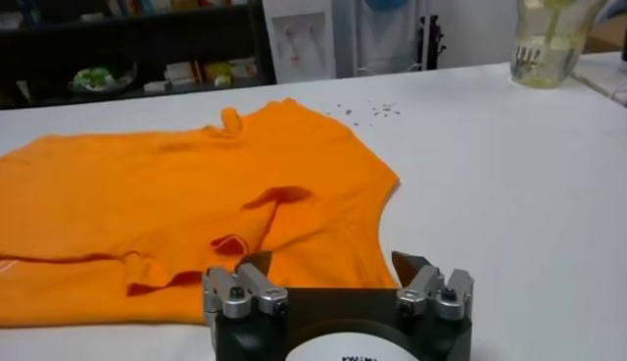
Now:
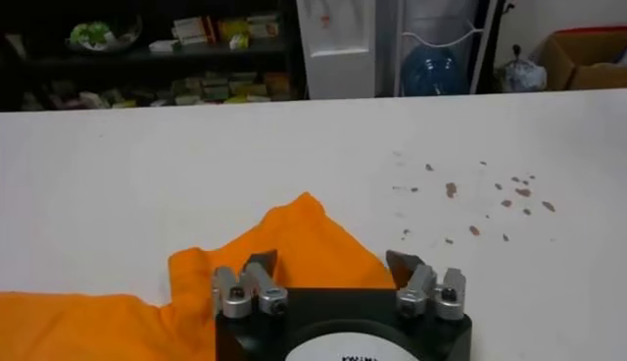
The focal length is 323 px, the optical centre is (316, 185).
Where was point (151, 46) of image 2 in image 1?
[145, 86]
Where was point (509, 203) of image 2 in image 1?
[378, 115]
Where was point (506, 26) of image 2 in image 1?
[443, 64]
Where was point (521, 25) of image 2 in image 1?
[455, 62]
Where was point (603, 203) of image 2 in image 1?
[425, 110]
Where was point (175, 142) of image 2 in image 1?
[184, 109]
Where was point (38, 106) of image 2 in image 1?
hidden
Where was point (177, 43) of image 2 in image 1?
[168, 83]
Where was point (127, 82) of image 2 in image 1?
hidden
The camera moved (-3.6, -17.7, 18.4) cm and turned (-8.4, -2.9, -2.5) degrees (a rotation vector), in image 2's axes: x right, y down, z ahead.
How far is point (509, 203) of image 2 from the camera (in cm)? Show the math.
In image 1: (378, 115)
Lens distortion: small
Corrected for the turn = (378, 115) rotated by (8.4, 2.9, 2.5) degrees = (403, 66)
Parallax in y = 66 − 203 = -137 px
Pixels from centre = 66 − 185 = -119 px
Depth = (focal length × move down − pixels from centre × move ahead) / parallax = (323 × (-17.7) − (-119) × 18.4) / (-137) = (-5717.1 − (-2189.6)) / (-137) = -3527.5 / (-137) = 25.7 cm
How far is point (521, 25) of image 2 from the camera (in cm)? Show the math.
In image 1: (455, 62)
Lens distortion: small
Corrected for the turn = (455, 62) rotated by (8.4, 2.9, 2.5) degrees = (492, 8)
Parallax in x = 492 − 521 = -29 px
Pixels from centre = 492 − 316 = 176 px
Depth = (focal length × move right − pixels from centre × move ahead) / parallax = (323 × (-3.6) − 176 × 18.4) / (-29) = (-1162.8 − 3238.4) / (-29) = -4401.2 / (-29) = 151.8 cm
